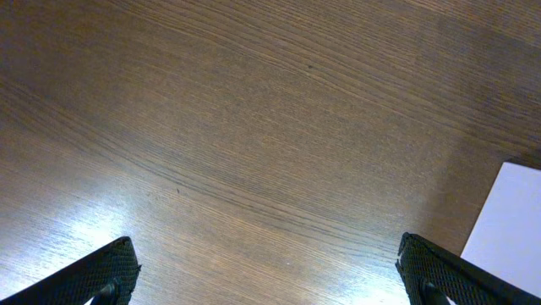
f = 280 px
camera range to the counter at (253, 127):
31 cm
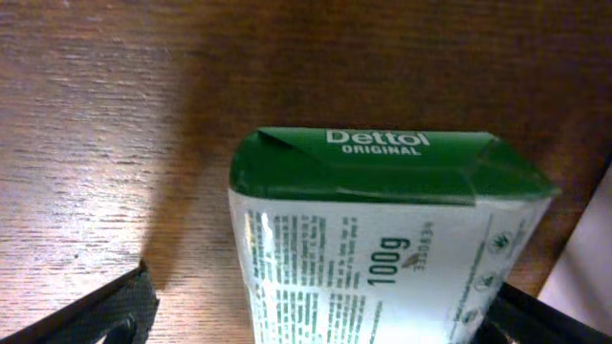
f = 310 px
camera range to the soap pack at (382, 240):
5 cm
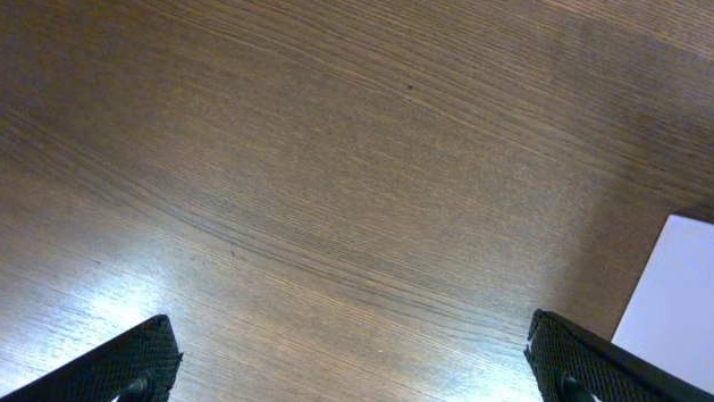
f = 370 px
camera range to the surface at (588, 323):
31 cm
